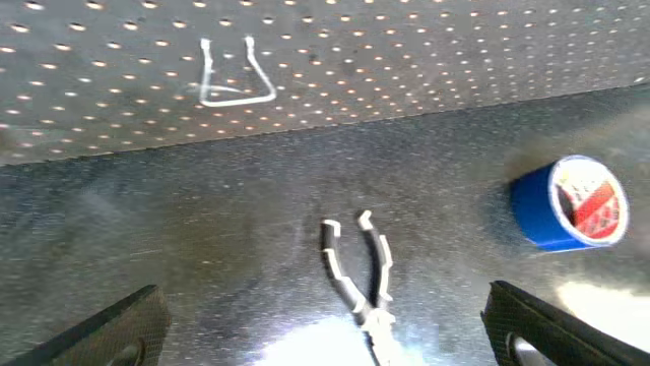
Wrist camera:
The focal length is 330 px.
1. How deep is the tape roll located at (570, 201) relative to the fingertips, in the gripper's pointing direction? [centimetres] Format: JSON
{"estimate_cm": 25.1}
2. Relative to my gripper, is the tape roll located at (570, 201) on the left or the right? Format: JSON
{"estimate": "right"}
